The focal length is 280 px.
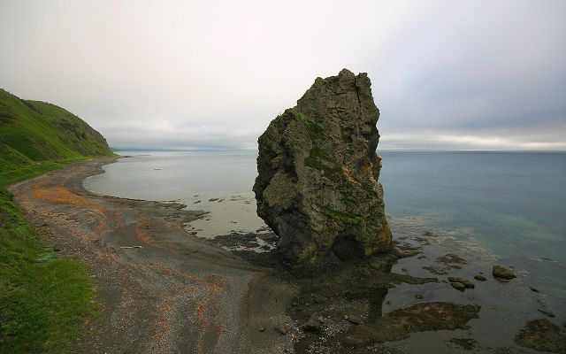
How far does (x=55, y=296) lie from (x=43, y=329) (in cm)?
413

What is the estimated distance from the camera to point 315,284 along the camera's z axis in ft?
89.4

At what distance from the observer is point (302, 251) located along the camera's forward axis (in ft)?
93.9

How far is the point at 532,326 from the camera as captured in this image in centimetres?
2220

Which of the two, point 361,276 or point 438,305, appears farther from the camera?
point 361,276

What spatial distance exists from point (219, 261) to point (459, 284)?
25672 mm

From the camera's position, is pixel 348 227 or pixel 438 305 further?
pixel 348 227

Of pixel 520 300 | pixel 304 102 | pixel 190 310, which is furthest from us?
pixel 304 102

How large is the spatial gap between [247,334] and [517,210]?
7631cm

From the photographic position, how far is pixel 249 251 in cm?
3625

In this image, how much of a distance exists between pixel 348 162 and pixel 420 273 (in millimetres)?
14979

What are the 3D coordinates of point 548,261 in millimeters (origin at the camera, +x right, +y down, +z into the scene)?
(34395, 10931, 35625)

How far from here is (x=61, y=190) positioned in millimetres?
66812

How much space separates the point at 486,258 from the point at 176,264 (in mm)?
38659

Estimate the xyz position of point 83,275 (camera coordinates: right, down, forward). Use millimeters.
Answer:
(-18056, 8928, 24922)

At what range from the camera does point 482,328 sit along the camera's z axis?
21828 millimetres

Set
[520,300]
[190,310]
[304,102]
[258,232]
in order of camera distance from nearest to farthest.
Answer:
[190,310] → [520,300] → [304,102] → [258,232]

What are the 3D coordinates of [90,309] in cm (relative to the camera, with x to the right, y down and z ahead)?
(-1425, 979, 2039)

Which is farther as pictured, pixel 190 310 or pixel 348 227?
pixel 348 227

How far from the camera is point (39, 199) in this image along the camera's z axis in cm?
5338

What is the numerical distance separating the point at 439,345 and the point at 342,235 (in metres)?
13.0

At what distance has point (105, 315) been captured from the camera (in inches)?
789

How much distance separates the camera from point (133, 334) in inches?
733
